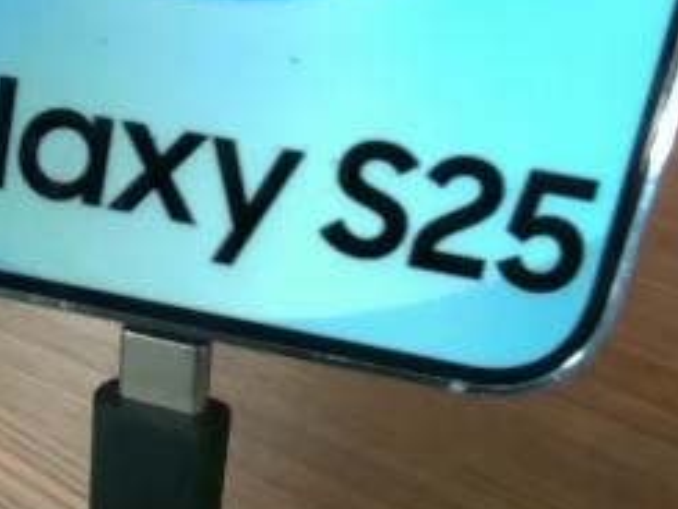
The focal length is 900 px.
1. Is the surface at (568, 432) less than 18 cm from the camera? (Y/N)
N.
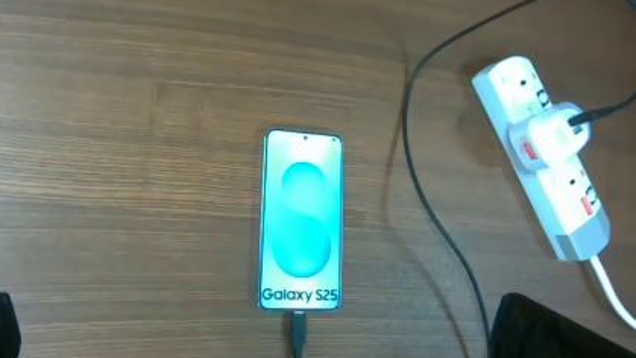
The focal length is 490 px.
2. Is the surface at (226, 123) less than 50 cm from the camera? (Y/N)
Y.
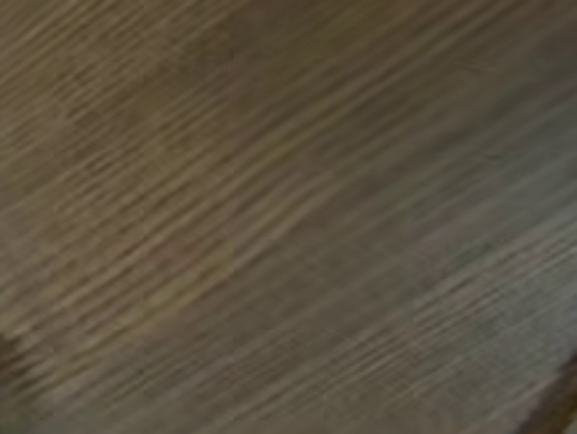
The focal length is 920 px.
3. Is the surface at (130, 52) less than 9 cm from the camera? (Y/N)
N.
